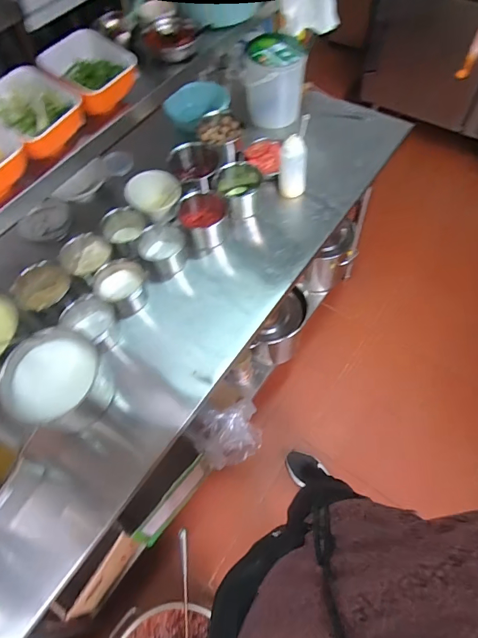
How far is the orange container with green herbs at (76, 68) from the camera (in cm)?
88.0
